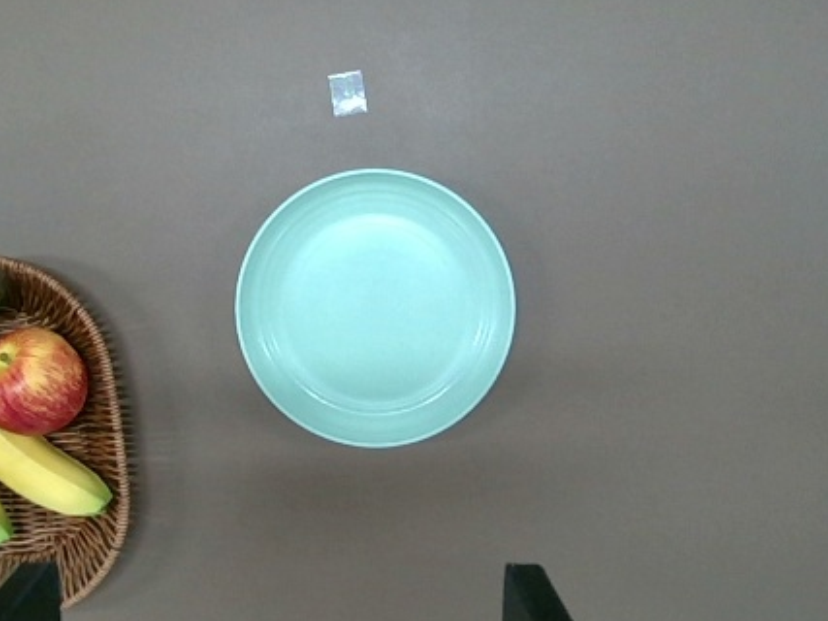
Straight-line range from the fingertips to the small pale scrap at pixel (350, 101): 427 millimeters.
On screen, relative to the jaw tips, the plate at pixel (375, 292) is higher.
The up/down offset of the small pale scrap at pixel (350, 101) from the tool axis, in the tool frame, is 168 millimeters up.
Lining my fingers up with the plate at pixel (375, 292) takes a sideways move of 41 millimeters right.
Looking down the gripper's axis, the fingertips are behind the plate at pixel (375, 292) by 388 millimeters.
